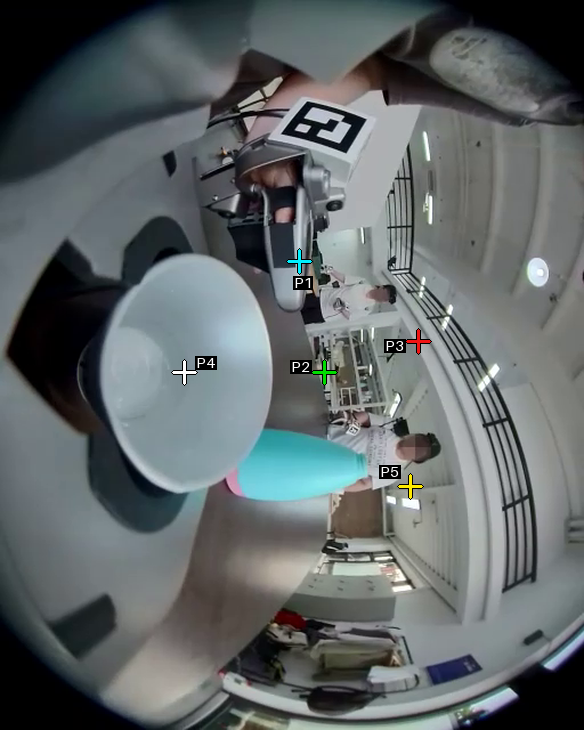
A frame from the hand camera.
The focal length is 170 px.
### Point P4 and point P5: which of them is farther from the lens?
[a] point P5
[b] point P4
[a] point P5

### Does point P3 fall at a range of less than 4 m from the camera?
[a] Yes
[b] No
[a] Yes

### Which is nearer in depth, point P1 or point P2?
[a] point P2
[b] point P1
[b] point P1

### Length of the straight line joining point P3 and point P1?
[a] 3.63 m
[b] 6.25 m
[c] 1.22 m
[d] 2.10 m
[a] 3.63 m

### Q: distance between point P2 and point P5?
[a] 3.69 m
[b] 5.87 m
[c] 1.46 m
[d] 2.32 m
[a] 3.69 m

